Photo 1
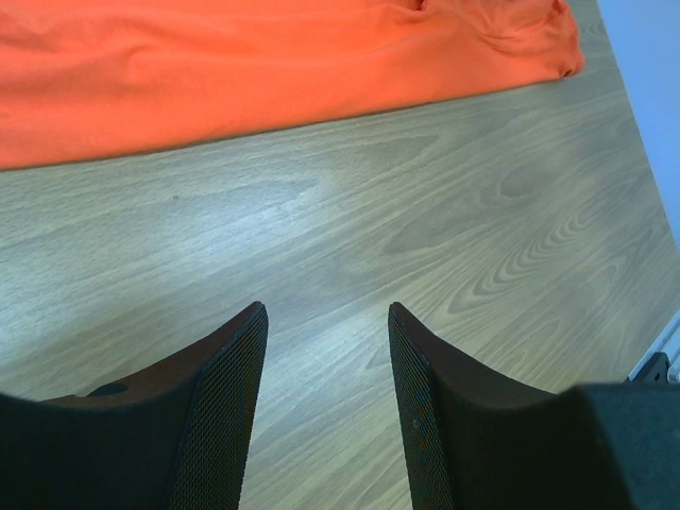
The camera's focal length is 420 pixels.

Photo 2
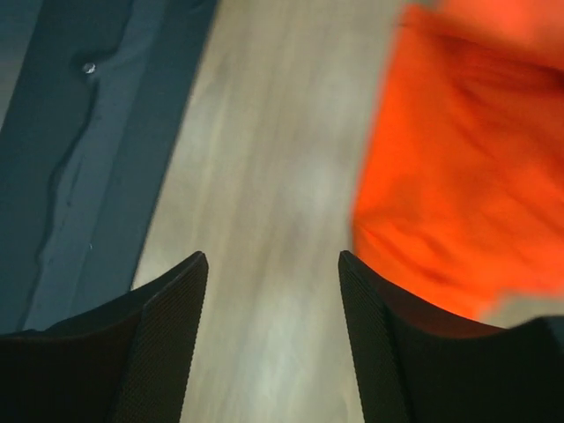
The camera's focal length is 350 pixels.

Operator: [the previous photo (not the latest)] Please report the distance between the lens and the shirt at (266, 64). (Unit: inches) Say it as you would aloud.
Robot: ten inches
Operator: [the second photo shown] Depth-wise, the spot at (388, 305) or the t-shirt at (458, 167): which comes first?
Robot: the spot at (388, 305)
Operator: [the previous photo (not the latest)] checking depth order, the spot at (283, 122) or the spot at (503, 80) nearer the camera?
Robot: the spot at (283, 122)
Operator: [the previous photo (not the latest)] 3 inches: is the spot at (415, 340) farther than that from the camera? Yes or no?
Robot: yes
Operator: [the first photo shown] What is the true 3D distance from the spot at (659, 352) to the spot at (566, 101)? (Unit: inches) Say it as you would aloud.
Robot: thirteen inches
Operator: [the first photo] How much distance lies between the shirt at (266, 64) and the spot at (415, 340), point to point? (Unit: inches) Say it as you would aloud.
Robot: nine inches
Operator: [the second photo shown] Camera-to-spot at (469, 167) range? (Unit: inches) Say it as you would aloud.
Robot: twelve inches
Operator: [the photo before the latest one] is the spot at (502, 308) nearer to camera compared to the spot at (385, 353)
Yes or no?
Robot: no
